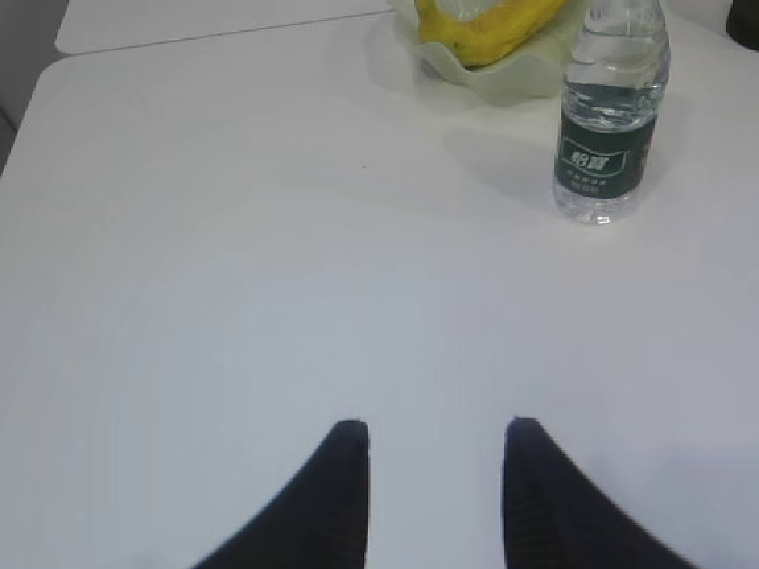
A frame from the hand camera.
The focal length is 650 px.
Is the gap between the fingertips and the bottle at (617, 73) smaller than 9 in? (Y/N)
N

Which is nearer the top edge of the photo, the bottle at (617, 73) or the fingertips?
the bottle at (617, 73)

